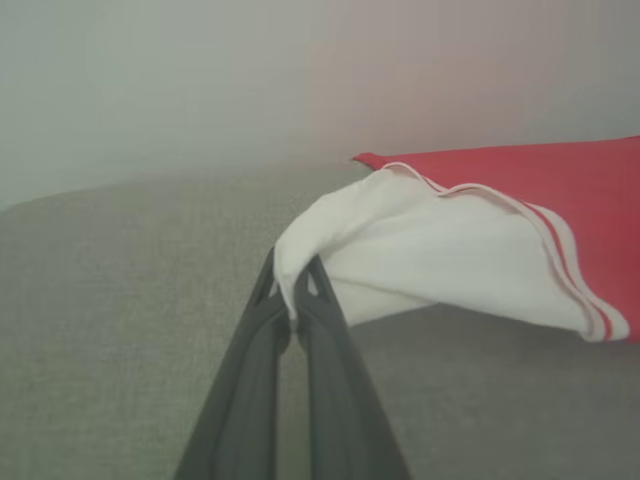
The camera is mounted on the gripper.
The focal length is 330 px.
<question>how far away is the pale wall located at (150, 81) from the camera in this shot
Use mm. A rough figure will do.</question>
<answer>384</answer>
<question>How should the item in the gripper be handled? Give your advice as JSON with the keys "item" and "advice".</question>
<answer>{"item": "soft red and white fabric", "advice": "Keep a firm pinch so it does not slip, and move it slowly to avoid snagging or bunching it up."}</answer>
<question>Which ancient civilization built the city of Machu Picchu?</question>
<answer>The Inca</answer>
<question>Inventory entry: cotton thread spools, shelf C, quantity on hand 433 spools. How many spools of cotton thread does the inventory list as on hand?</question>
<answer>The inventory lists 433 spools on hand.</answer>
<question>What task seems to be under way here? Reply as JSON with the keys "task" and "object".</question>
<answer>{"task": "gripping and moving or arranging fabric, possibly to fold it", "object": "red and white cloth item"}</answer>
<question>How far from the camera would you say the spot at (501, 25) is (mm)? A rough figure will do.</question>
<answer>375</answer>
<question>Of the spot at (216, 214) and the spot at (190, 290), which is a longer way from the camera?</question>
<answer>spot at (216, 214)</answer>
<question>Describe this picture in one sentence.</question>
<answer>A dark two-fingered gripper pinches the white part of a red and white piece of fabric above a plain grey surface, with a pale background behind it.</answer>
